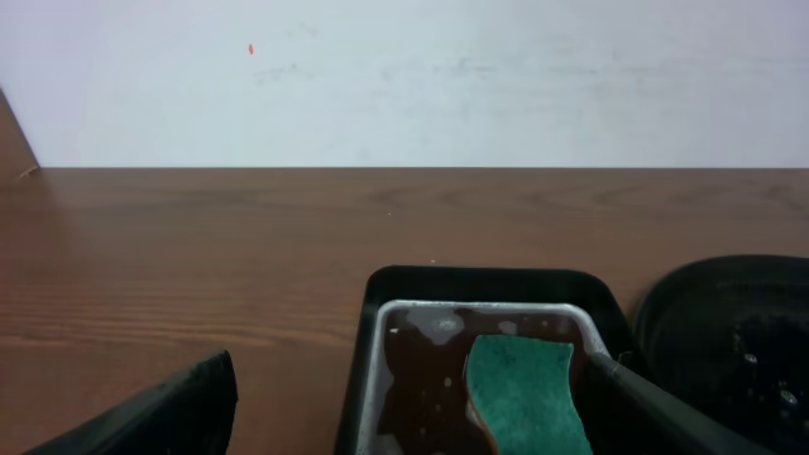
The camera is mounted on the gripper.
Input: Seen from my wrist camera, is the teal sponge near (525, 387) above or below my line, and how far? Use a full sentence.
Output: In the tool frame, the up-or-down offset from the tool line to the teal sponge near (525, 387) is 4.8in down.
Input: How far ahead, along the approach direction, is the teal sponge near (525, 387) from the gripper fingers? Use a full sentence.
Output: Measured along the approach axis, the fingertips are short of the teal sponge near (525, 387) by 4.3in.
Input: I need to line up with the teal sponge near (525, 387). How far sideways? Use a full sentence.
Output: The side-to-side move that centers the gripper on the teal sponge near (525, 387) is 2.8in right.
